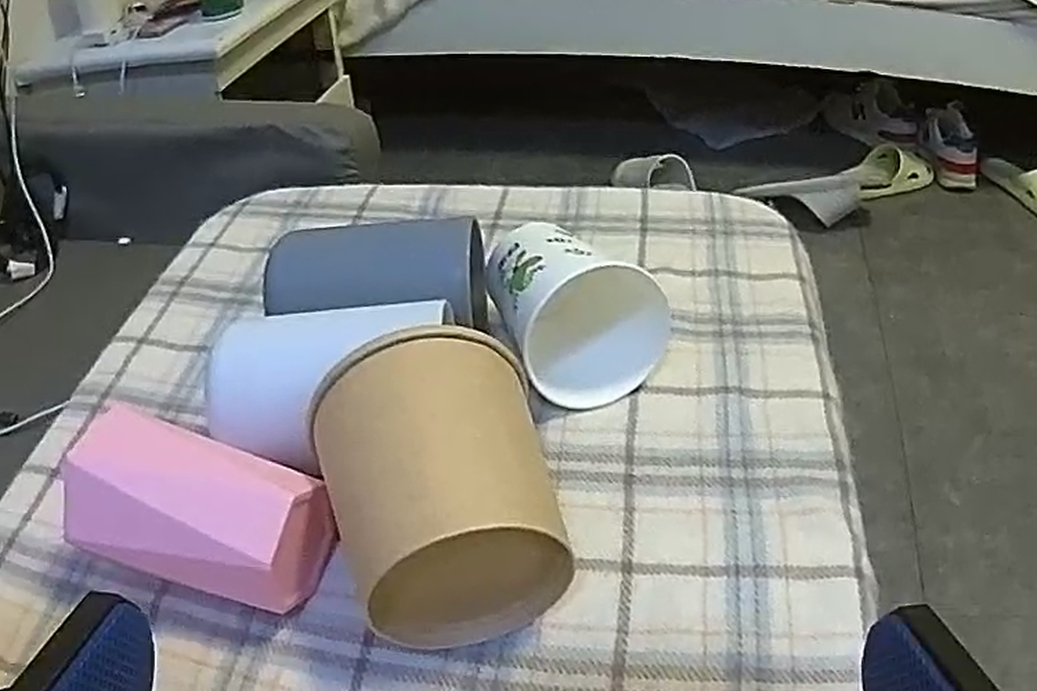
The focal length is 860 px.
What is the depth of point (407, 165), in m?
1.72
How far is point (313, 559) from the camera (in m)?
0.32
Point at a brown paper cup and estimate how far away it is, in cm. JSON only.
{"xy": [425, 436], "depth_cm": 28.3}
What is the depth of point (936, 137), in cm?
155.9
